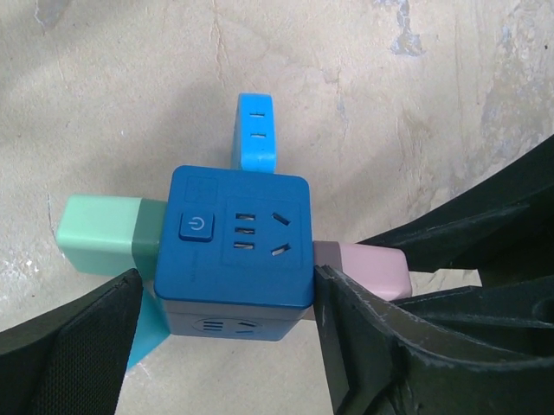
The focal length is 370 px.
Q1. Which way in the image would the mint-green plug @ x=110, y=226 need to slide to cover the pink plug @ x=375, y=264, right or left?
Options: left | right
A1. right

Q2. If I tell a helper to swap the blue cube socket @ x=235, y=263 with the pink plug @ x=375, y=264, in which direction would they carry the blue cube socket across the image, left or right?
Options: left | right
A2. right

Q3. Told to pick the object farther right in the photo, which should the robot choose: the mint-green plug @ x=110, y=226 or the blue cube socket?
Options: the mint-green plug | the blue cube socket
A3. the blue cube socket

